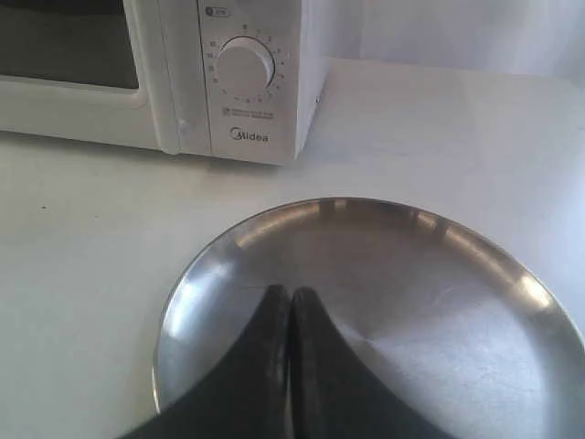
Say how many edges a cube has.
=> A cube has twelve edges.
How far is the surface at (96, 215) from me, looking through this camera?
=> 39.3 centimeters
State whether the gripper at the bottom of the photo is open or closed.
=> The gripper looks closed, with its dark fingers together.
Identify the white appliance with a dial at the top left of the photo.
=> It looks like a microwave oven.
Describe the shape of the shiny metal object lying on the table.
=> It is round and shallow, like a plate or tray.
Say which is nearer to the lens: the surface at (100, 217) or the tray at pixel (430, 303).
=> the tray at pixel (430, 303)
